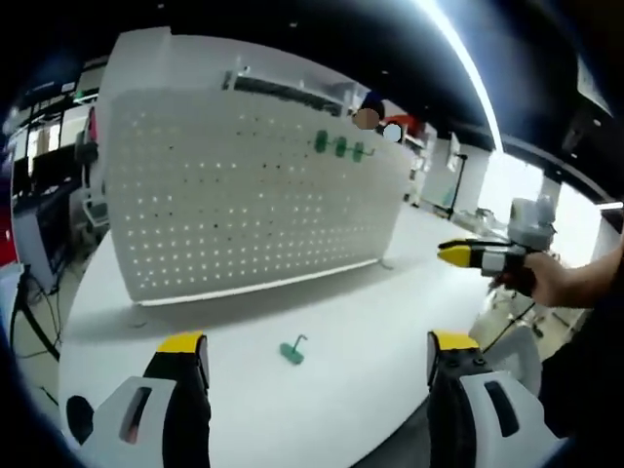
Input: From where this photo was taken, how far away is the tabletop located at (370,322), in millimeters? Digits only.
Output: 399
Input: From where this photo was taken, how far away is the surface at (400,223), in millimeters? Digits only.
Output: 1193
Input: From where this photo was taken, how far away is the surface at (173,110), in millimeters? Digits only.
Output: 196
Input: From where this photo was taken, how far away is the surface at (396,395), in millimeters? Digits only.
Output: 241
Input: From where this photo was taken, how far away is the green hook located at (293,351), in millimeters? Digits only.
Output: 301
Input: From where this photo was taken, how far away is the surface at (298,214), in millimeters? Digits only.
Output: 404
